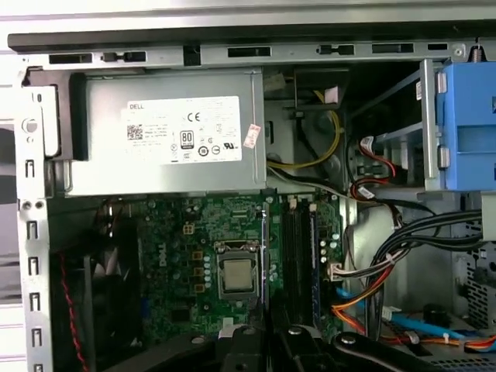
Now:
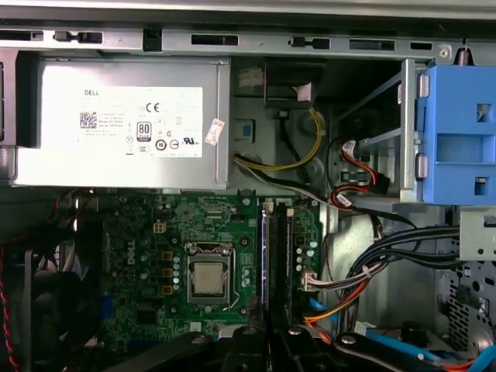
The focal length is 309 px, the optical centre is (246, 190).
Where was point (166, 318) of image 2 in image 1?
[199, 315]
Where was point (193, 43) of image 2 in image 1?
[229, 56]
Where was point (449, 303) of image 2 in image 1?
[467, 285]
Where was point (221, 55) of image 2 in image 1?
[254, 65]
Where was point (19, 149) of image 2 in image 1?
[73, 162]
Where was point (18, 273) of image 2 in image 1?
[76, 277]
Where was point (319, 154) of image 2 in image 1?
[336, 150]
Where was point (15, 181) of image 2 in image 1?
[70, 192]
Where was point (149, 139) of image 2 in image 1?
[192, 146]
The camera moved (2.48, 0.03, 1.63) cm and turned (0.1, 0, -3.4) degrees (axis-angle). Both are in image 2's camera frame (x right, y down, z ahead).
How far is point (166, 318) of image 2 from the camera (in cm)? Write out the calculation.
Match in image 1: (199, 315)
Lens distortion: small
Corrected for the turn = (199, 315) rotated by (-0.1, 0, 3.4) degrees = (192, 313)
Parallax in x = 192 - 166 = 26 px
Pixels from centre = 192 - 246 = -54 px
Depth = (focal length * move right - pixels from centre * move ahead) / parallax = (309 * 2.48 - (-54) * 1.63) / 26 = (766.32 - (-88.02)) / 26 = 854.34 / 26 = 32.9 cm
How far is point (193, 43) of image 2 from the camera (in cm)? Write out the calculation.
Match in image 1: (229, 56)
Lens distortion: small
Corrected for the turn = (229, 56) rotated by (-0.1, 0, 3.4) degrees = (237, 56)
Parallax in x = 237 - 193 = 44 px
Pixels from centre = 237 - 246 = -9 px
Depth = (focal length * move right - pixels from centre * move ahead) / parallax = (309 * 2.48 - (-9) * 1.63) / 44 = (766.32 - (-14.67)) / 44 = 780.99 / 44 = 17.7 cm
